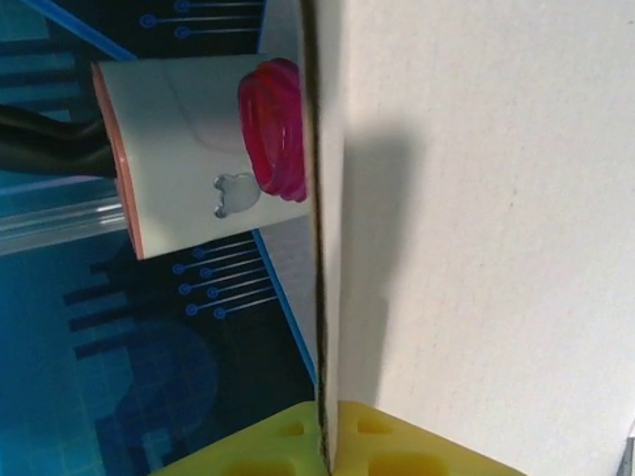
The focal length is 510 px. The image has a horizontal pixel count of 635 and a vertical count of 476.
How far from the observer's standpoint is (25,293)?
744 mm

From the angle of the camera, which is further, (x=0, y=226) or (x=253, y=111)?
(x=0, y=226)

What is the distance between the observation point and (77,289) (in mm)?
764

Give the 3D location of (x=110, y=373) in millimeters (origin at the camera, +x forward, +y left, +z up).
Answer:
(714, 288, -189)

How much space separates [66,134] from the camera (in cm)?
41.0

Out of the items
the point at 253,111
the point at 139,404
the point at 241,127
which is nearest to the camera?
the point at 253,111

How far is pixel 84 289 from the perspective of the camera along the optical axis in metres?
0.766

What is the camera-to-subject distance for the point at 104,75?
1.283 ft

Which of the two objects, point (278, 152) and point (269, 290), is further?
point (269, 290)

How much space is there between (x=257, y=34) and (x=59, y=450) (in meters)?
0.589

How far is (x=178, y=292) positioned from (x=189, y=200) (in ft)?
1.409

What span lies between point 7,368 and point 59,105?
35.8 centimetres

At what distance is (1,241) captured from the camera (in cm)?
75.6

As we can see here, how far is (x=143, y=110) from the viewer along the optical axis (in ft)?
1.211

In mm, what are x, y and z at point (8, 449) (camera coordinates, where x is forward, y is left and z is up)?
(642, 389, -266)

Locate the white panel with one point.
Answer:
[533,186]

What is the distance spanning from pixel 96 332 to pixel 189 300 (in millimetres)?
139

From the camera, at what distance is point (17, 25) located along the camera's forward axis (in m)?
0.534
